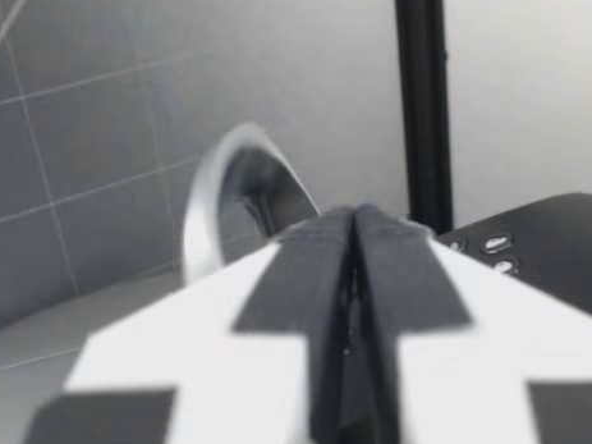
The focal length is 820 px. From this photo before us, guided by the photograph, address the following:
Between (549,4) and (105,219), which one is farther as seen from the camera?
(549,4)

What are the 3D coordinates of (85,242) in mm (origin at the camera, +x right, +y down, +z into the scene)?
(-95, 9, 377)

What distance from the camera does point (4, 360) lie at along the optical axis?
32.7cm

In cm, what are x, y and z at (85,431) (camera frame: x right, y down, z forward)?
(-1.4, 1.4, 5.7)

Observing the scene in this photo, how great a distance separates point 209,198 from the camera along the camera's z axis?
20.4 cm

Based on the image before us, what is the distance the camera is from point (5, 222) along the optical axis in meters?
0.35

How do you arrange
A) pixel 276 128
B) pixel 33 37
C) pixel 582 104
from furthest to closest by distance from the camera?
1. pixel 582 104
2. pixel 276 128
3. pixel 33 37

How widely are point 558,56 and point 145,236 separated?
0.27 meters

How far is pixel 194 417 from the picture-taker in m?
0.06

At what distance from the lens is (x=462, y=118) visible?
0.46 m

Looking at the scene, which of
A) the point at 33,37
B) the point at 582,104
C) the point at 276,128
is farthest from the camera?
the point at 582,104

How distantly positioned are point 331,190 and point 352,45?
0.256 ft

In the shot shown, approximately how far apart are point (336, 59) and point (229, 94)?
62 mm

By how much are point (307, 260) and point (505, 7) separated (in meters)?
0.40

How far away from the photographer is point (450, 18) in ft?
1.43

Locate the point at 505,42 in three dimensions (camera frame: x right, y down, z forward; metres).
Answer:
(0.121, -0.103, 0.460)

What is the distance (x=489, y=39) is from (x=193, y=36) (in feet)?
0.58

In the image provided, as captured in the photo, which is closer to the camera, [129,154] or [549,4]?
[129,154]

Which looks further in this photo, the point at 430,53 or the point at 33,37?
the point at 430,53

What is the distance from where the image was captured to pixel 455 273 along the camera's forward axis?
8.5 centimetres

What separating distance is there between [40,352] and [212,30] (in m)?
0.16

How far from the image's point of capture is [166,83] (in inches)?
14.57

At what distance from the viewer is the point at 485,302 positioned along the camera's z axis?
0.249ft
